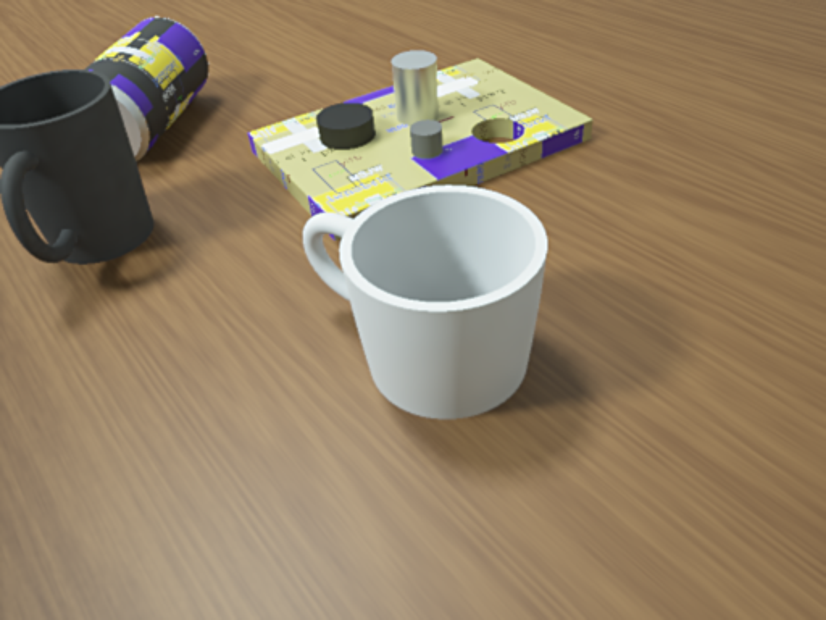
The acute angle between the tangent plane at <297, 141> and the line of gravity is 90°.
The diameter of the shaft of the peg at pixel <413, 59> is 1.2 in.
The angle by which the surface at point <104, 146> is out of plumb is 3°.
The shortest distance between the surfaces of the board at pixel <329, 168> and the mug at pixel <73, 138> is 3.3 in.
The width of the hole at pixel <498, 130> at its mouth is 1.5 in.
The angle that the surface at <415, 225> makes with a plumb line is 3°.
